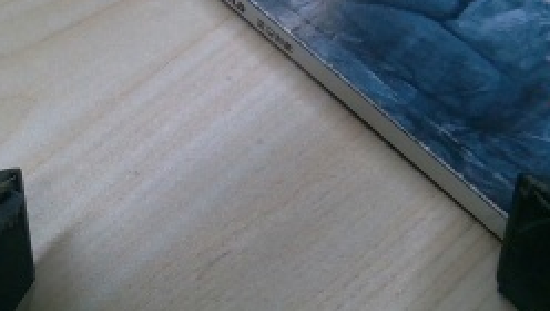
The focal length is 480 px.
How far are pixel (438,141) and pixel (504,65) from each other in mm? ~27 mm
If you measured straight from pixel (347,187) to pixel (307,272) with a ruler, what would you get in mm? ~21 mm
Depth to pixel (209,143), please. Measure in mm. ~107 mm
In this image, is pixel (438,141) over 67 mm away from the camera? Yes
